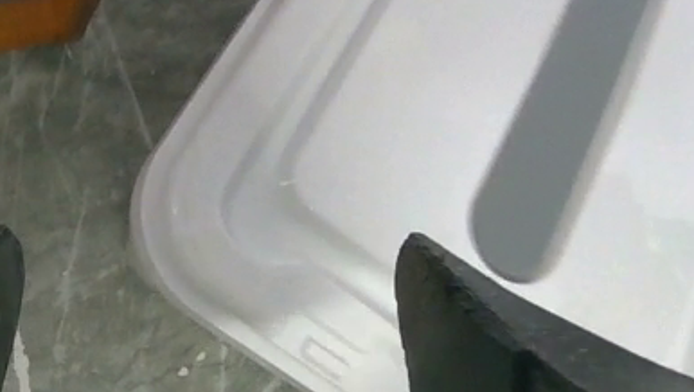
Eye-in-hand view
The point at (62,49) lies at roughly 34.9cm from the camera.
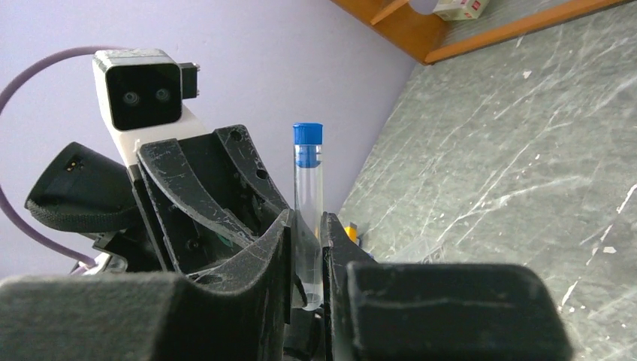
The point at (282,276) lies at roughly 9.7cm from the camera.
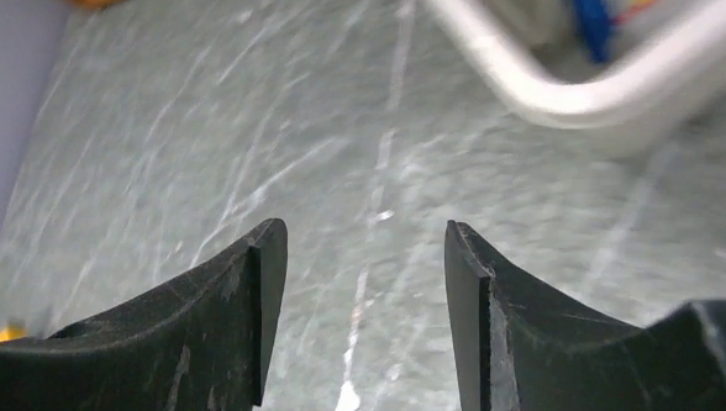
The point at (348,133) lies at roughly 40.8cm from the camera.
